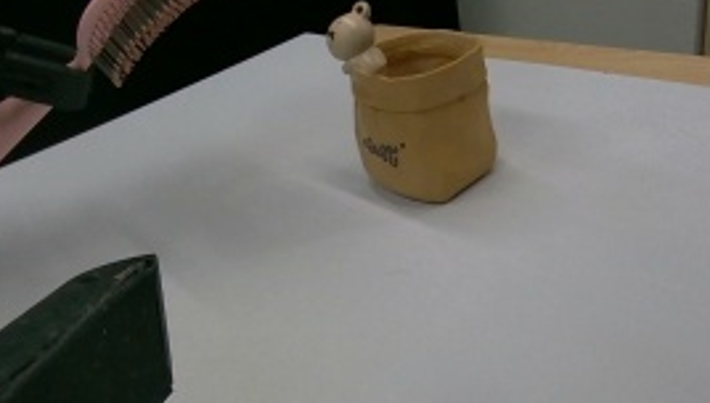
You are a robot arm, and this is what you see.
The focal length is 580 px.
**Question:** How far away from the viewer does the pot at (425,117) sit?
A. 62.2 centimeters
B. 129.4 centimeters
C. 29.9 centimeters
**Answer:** C.

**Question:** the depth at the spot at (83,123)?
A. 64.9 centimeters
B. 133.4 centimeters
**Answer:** B.

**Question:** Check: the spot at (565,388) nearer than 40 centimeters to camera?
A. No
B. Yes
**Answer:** B.

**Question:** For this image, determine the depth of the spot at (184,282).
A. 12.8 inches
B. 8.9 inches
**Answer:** A.

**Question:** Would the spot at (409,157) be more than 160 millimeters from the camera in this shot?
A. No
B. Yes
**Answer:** B.

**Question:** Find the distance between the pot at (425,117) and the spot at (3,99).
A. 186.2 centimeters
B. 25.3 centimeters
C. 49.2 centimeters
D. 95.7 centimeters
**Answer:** B.

